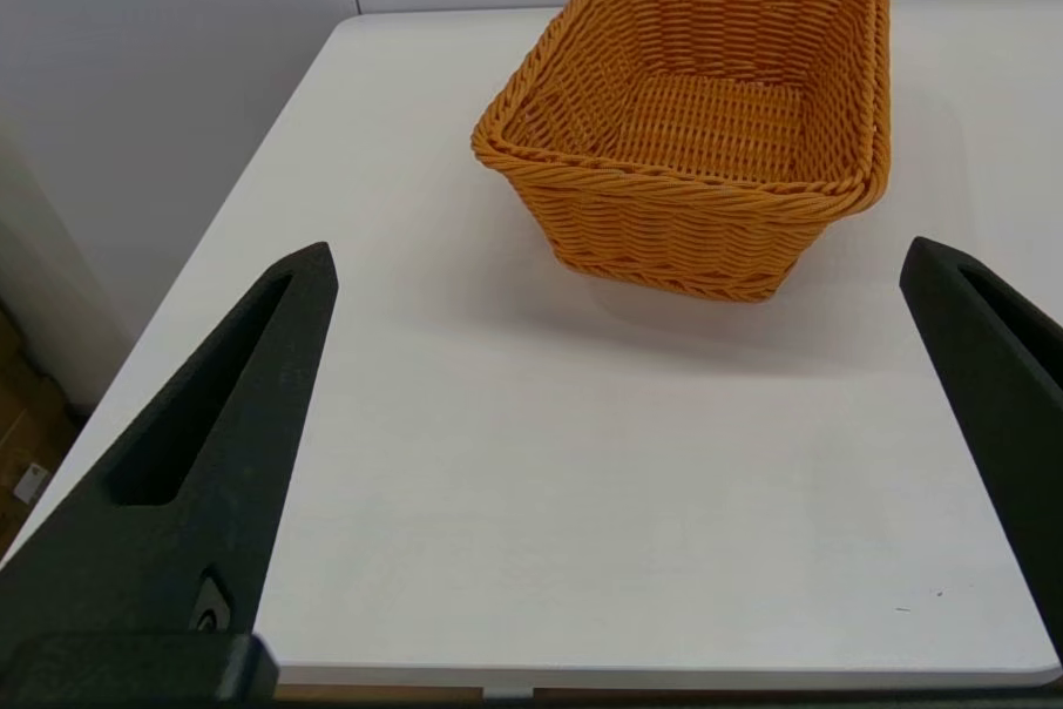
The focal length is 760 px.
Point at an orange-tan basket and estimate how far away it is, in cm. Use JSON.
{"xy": [694, 127], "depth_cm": 52.0}
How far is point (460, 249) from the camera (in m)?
0.441
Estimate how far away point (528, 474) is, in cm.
32.4
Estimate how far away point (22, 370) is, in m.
1.130
